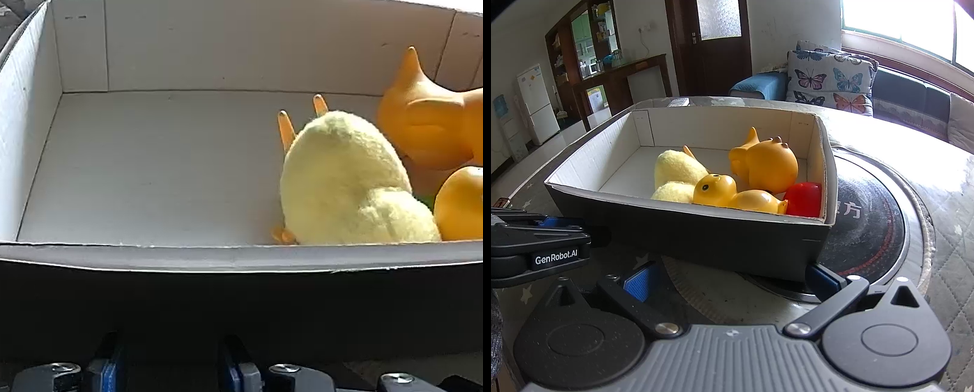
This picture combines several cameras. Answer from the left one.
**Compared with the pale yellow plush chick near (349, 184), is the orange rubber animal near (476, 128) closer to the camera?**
Nope.

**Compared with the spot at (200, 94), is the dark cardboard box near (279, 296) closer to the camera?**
Yep.

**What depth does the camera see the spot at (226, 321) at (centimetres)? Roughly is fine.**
The camera is 16 centimetres from the spot at (226, 321).

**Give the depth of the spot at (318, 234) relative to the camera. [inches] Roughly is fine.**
Its depth is about 7 inches.

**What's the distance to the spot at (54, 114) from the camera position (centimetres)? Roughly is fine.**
29 centimetres from the camera.

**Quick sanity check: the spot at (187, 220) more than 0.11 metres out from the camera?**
Yep.

